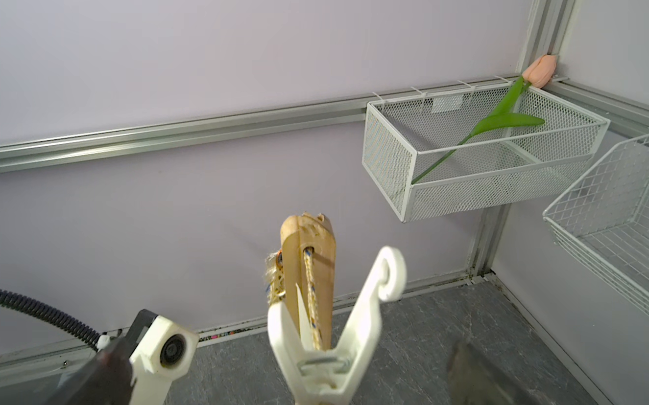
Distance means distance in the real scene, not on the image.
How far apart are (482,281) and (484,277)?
1.2 cm

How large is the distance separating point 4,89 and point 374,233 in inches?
23.92

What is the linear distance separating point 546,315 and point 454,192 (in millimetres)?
374

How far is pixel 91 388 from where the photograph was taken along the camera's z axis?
7.6 cm

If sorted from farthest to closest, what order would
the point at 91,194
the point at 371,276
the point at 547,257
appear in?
the point at 547,257 > the point at 91,194 > the point at 371,276

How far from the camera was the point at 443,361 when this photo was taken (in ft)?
1.986

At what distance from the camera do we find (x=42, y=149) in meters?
0.392

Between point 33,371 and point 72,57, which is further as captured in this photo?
point 33,371

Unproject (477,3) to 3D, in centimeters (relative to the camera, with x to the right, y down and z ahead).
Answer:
(22.2, -27.4, 49.1)

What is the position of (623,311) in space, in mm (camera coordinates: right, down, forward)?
(417, 140, 534)

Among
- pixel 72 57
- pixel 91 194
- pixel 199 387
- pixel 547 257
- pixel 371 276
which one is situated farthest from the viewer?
pixel 547 257

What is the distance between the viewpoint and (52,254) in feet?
1.620

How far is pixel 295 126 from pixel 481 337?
482 millimetres

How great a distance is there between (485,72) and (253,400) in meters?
0.619

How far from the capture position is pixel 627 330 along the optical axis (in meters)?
0.536

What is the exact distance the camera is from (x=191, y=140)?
439 mm

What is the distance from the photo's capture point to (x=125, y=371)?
92mm

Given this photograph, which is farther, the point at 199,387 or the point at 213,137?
the point at 199,387

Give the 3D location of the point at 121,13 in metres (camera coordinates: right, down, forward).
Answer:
(-0.251, -0.219, 0.364)

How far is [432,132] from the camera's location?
0.549 meters

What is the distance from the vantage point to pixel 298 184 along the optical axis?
0.551m

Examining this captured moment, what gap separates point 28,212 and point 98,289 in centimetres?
17.0

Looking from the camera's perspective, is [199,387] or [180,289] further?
[180,289]
